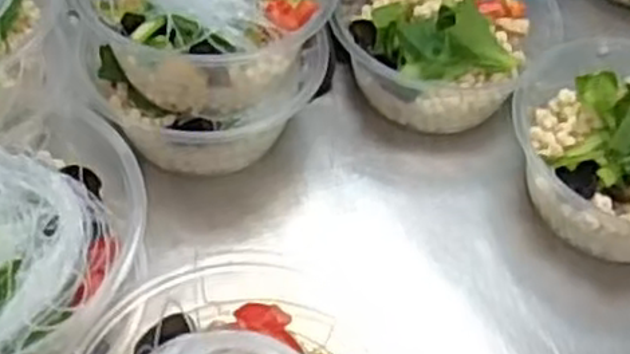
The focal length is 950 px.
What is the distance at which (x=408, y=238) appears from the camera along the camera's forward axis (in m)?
0.632

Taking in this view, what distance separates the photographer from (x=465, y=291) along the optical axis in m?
0.605

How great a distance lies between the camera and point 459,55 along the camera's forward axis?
2.182 ft

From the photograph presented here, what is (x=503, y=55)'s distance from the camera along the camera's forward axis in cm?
68.1

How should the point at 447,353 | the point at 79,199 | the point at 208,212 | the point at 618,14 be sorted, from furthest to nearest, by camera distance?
the point at 618,14 > the point at 208,212 > the point at 447,353 > the point at 79,199

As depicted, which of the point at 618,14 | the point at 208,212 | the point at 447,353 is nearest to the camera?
the point at 447,353

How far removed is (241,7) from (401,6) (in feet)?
0.564

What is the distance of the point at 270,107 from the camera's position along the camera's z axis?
0.628m

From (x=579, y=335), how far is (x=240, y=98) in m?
0.260

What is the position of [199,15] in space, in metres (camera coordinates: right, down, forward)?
(-0.070, -0.098, 0.569)

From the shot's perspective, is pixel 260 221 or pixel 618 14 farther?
pixel 618 14

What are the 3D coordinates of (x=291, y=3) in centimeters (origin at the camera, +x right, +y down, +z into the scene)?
(-1.6, -11.5, 62.1)

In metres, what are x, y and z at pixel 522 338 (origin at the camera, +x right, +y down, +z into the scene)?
(0.128, 0.099, 0.590)

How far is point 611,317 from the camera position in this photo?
23.93 inches

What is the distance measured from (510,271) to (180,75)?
24.7 cm

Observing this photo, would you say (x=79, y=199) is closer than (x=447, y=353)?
Yes

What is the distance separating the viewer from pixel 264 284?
1.962 feet

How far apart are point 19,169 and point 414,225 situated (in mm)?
272

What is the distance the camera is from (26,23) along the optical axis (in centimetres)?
58.6

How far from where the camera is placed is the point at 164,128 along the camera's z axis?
60.9cm

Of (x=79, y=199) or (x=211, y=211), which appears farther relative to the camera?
(x=211, y=211)

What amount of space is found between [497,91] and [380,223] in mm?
129

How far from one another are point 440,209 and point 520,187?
2.48 inches
